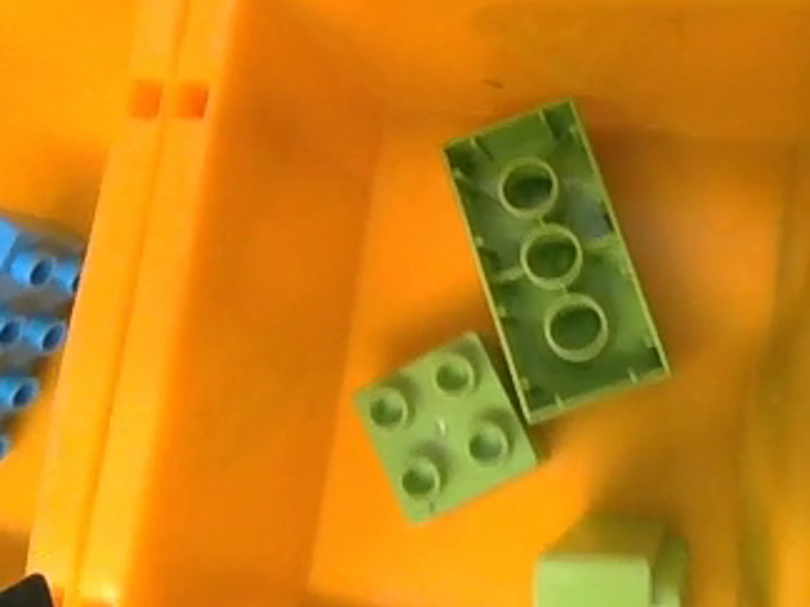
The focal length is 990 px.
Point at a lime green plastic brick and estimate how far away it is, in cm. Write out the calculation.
Position in the image: (573, 320)
Endpoints: (501, 123), (598, 396)
Apparent size = √((598 - 501)² + (396 - 123)²) = 290 px
True size ≈ 6.3 cm
Depth = focal length × true size / apparent size = 990 × 6.3 / 290 = 21.5 cm
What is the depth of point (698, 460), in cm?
21.8
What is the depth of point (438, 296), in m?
0.23
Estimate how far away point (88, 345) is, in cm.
16.8
